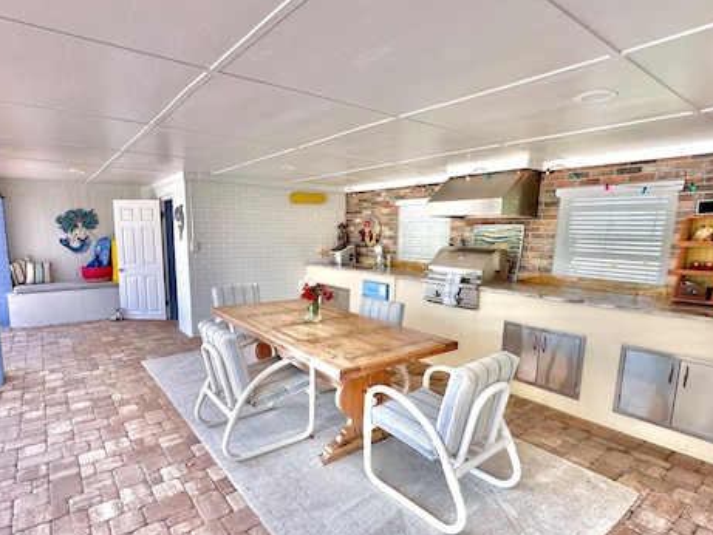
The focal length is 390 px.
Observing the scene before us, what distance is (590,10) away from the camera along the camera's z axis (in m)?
1.34

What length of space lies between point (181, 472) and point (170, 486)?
0.44ft

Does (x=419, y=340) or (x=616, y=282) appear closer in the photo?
(x=419, y=340)

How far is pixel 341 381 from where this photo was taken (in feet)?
7.14

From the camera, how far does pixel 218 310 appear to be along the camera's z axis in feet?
12.0

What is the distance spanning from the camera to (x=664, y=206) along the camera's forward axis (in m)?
3.50

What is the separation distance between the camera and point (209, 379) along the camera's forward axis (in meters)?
2.72

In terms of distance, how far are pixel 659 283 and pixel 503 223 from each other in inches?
60.0

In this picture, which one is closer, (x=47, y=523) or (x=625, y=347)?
(x=47, y=523)

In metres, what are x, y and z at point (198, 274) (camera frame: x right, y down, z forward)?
(-2.21, 0.12, 5.24)

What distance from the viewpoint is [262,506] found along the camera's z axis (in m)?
1.98

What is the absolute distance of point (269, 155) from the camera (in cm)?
379

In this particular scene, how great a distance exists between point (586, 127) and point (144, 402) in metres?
3.94

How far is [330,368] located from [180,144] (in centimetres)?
243

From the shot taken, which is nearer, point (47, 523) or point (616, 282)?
point (47, 523)

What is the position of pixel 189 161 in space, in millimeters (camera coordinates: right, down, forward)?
(-1834, -1128, 4188)

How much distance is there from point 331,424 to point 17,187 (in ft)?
21.0

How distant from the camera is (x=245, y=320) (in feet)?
10.5

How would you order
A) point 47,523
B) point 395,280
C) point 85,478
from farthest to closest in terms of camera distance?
1. point 395,280
2. point 85,478
3. point 47,523

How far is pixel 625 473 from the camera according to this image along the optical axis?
8.16ft

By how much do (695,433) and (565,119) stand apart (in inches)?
89.9

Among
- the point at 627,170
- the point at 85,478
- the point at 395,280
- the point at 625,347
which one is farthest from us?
the point at 395,280

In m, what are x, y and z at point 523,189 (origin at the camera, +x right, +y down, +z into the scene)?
(1.61, -0.74, 3.96)
